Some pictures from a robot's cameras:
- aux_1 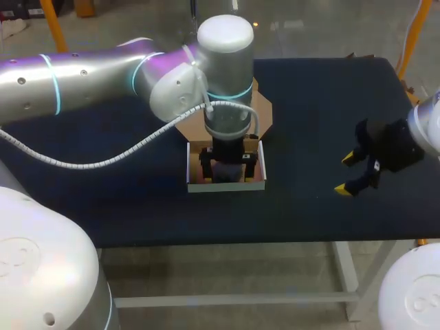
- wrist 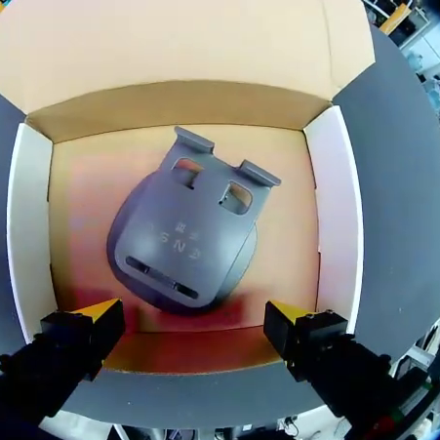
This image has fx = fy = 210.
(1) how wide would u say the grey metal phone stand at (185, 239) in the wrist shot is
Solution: 81 mm
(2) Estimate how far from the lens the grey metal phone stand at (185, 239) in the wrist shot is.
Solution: 100 mm
